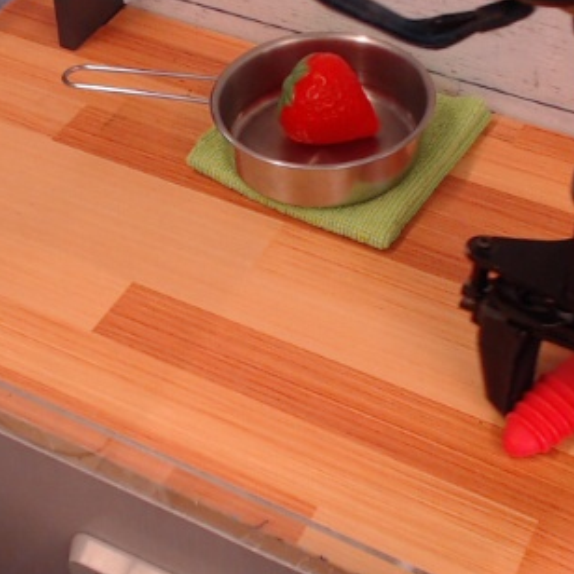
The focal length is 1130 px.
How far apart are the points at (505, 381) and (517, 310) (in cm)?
3.0
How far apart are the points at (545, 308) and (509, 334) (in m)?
0.017
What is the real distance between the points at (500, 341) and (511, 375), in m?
0.015
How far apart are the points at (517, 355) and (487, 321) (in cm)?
1.6
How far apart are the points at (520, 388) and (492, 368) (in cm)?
2.5
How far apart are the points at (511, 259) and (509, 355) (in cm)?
3.4
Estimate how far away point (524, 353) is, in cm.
41.2
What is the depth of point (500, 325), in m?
0.393
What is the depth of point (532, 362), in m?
0.429
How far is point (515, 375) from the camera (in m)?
0.408
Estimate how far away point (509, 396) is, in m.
0.413
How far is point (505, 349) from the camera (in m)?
0.399
